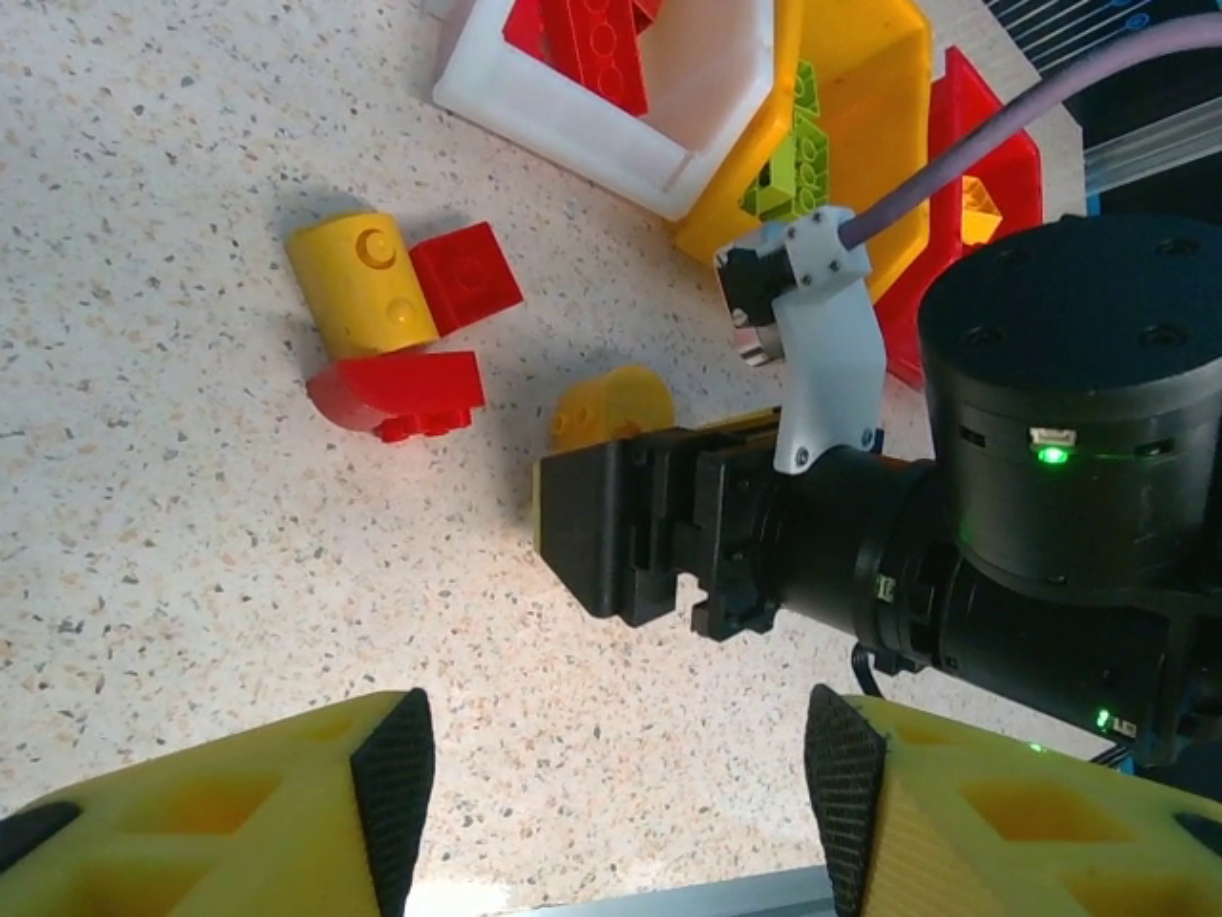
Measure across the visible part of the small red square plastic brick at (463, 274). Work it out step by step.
Real span: about 3.2 cm
Edges: (445, 233), (483, 318)
Apparent span = sqrt((483 - 445)^2 + (318 - 233)^2) = 93 px
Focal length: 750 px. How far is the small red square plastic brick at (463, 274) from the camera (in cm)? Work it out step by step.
Depth = focal length * real span / apparent span = 750 * 3.2 / 93 = 25.8 cm
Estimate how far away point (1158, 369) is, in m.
0.119
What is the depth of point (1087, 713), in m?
0.174
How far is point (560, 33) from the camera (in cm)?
29.7
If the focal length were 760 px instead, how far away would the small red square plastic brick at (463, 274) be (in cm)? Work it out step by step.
Depth = focal length * real span / apparent span = 760 * 3.2 / 93 = 26.2 cm
